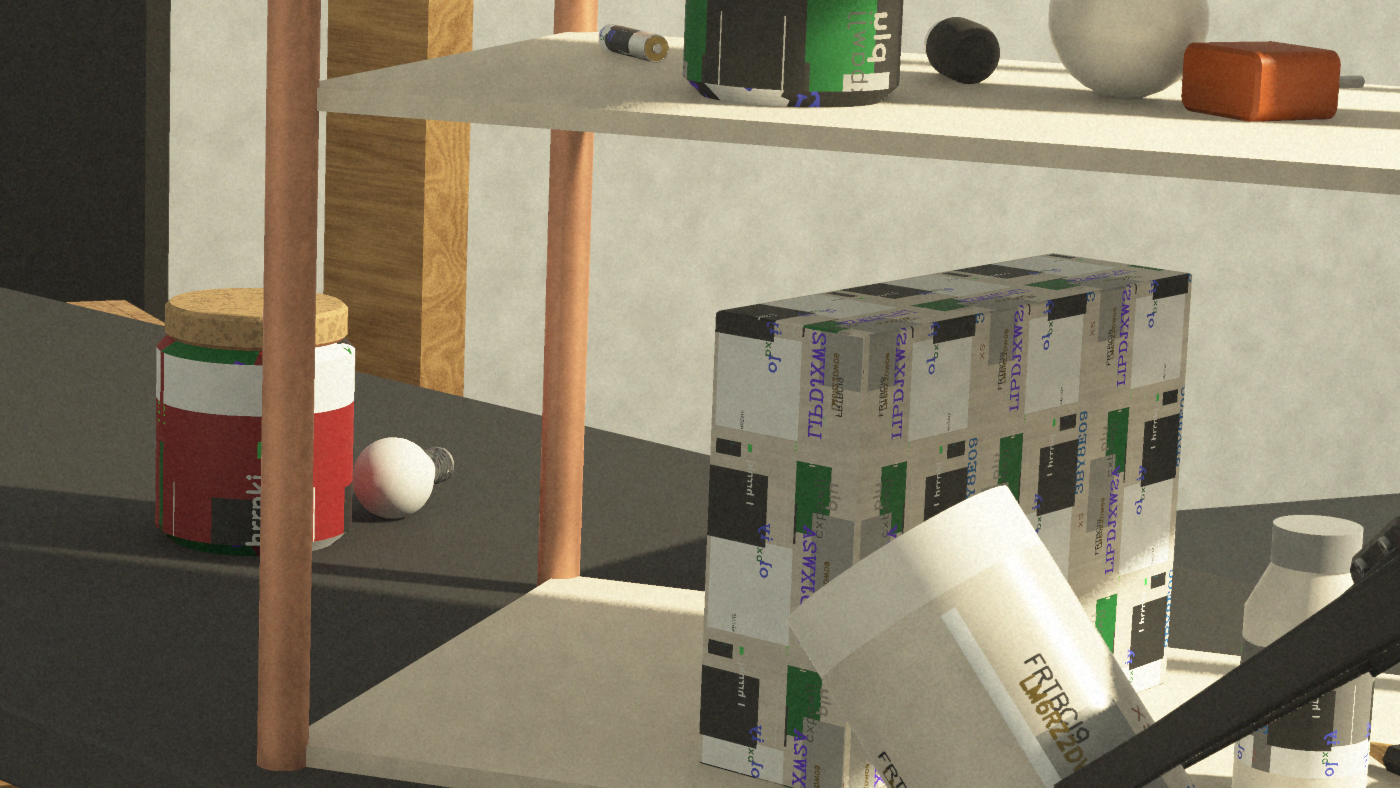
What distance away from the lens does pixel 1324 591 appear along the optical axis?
1129 mm

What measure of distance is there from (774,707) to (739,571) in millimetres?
47

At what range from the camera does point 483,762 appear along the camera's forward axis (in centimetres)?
116.8

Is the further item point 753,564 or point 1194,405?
point 1194,405

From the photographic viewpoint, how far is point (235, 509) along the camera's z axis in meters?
1.463

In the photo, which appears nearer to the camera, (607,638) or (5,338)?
(607,638)

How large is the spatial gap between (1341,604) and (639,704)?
0.585 m

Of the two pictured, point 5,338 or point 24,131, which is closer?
point 5,338

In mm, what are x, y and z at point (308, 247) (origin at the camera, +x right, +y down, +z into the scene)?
(-132, -49, 1143)

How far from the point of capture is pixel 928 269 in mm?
4834

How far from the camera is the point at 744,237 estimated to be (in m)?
4.695

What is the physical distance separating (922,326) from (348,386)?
1.377 ft

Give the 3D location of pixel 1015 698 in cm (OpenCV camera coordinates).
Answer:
(6.6, 6.3, 70.8)

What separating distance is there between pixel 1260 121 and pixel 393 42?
2.312m

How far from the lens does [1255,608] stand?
3.742 ft

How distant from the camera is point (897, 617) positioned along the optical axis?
714 mm

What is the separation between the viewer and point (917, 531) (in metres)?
0.716
